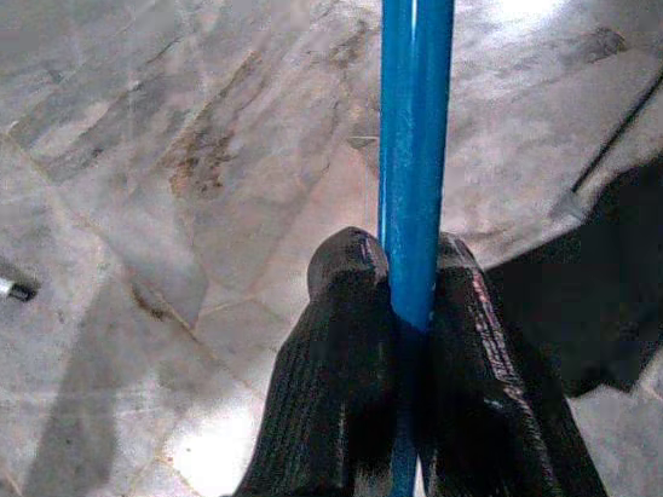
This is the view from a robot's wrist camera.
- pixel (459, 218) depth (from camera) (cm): 91.1
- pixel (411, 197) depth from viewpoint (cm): 6.7
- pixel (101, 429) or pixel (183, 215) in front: pixel (101, 429)
